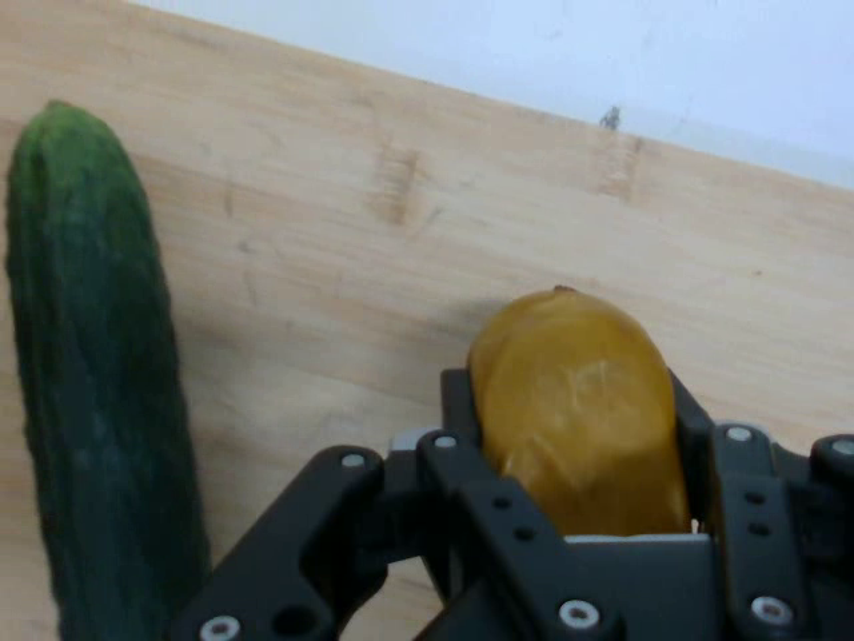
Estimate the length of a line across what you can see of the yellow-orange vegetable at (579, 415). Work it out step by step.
Physical size ≈ 3.9 cm
Edge pixels: (482, 429), (673, 402)
Apparent size = √((673 − 482)² + (429 − 402)²) = 193 px
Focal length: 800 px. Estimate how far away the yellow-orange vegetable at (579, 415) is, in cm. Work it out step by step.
Distance from the camera = focal length × physical size ÷ apparent size = 800 × 3.9 ÷ 193 = 16.2 cm
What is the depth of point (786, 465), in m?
0.144
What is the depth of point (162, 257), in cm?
21.0
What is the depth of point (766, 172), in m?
0.207
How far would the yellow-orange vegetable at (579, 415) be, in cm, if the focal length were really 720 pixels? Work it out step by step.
Distance from the camera = focal length × physical size ÷ apparent size = 720 × 3.9 ÷ 193 = 14.5 cm
